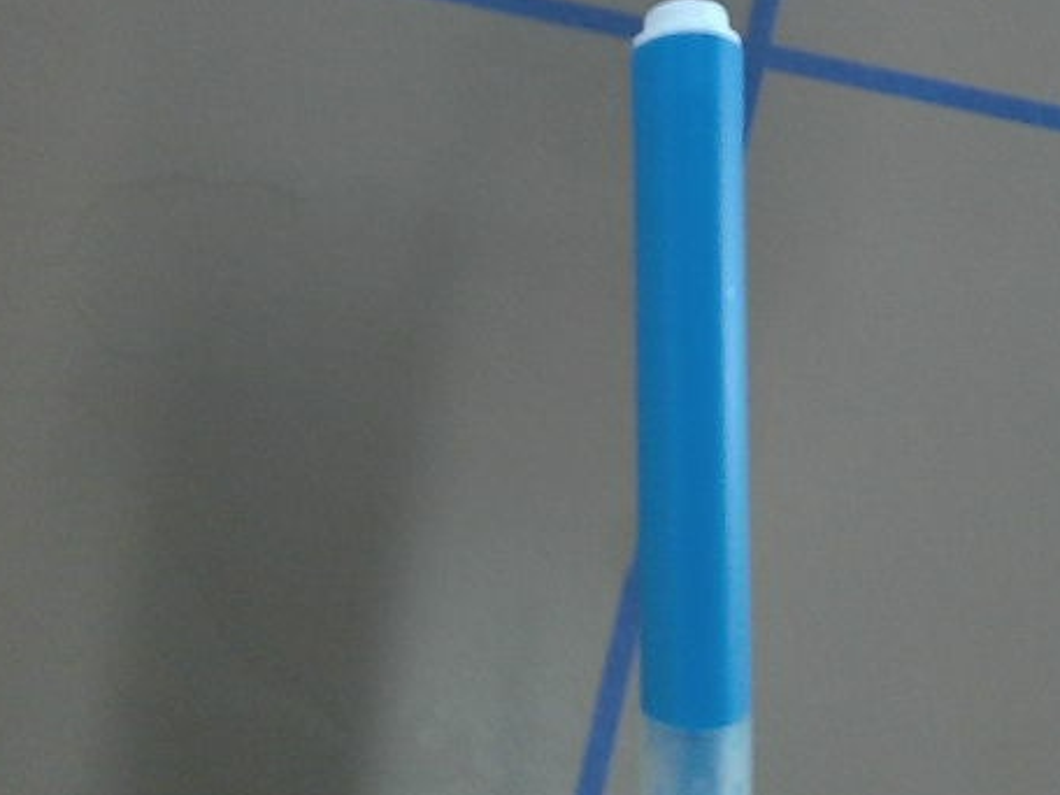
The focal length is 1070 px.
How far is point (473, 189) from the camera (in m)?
0.400
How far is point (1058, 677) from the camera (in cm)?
41.3
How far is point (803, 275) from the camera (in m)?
0.408
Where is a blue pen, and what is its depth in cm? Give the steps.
Location: (686, 49)
Endpoints: (640, 442), (747, 441)
Apparent size = √((747 - 640)² + (442 - 441)²) = 107 px
Real size ≈ 1.5 cm
Depth = focal length × real size / apparent size = 1070 × 1.5 / 107 = 15.0 cm
